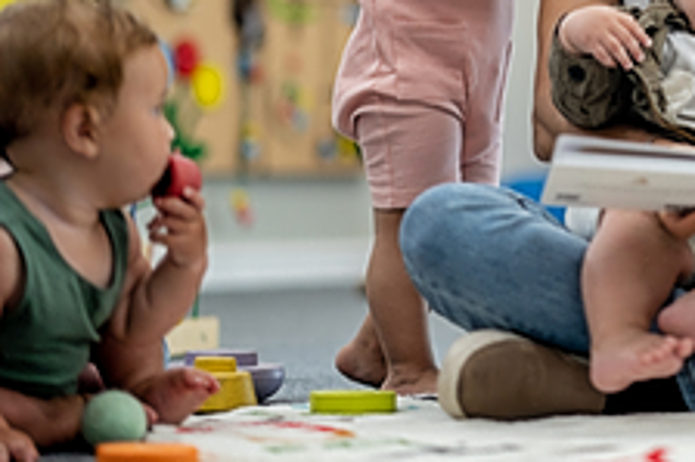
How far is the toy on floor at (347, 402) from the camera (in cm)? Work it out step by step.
Endpoints: (308, 402), (397, 401)
True span ≈ 8.8 cm
Apparent span = √((397 - 308)² + (402 - 401)²) = 89 px
Focal length ≈ 3410 px
Depth = focal length · true span / apparent span = 3410 · 8.8 / 89 = 337.2 cm
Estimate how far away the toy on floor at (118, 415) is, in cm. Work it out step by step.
Endpoints: (80, 419), (148, 419)
True span ≈ 6.2 cm
Apparent span = 148 - 80 = 68 px
Depth = focal length · true span / apparent span = 3410 · 6.2 / 68 = 310.9 cm
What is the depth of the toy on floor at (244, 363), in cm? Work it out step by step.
Endpoints: (184, 354), (283, 382)
True span ≈ 10.7 cm
Apparent span = √((283 - 184)² + (382 - 354)²) = 103 px
Depth = focal length · true span / apparent span = 3410 · 10.7 / 103 = 354.2 cm
